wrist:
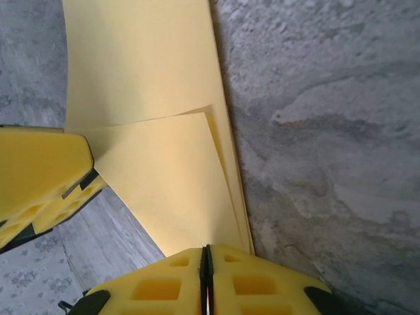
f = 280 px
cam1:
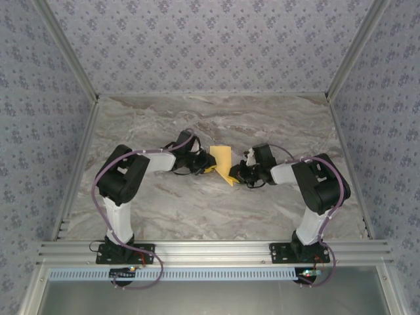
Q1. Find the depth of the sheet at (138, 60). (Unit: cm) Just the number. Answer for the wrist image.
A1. 9.2

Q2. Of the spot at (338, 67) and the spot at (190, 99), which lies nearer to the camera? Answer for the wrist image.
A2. spot at (338, 67)

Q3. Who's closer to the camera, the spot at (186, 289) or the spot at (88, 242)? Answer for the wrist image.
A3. spot at (186, 289)

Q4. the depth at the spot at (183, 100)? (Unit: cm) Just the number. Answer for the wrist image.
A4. 8.1

